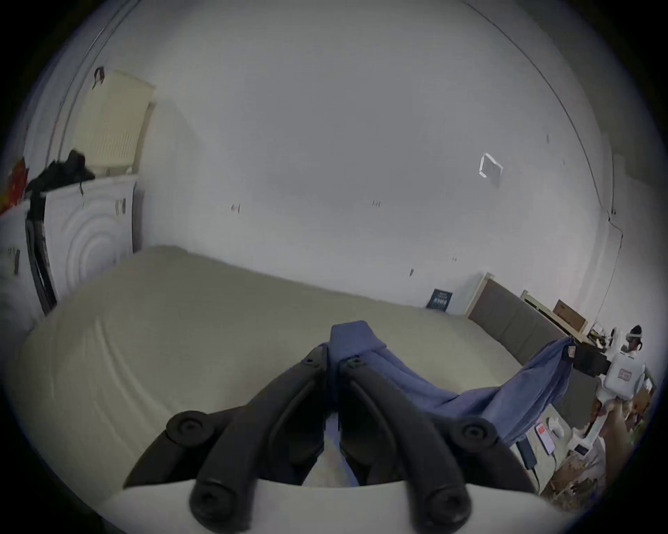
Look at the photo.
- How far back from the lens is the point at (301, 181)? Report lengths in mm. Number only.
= 827
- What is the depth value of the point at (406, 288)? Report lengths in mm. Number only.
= 1110
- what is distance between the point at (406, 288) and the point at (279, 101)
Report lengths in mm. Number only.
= 1192
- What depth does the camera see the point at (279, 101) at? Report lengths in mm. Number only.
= 659
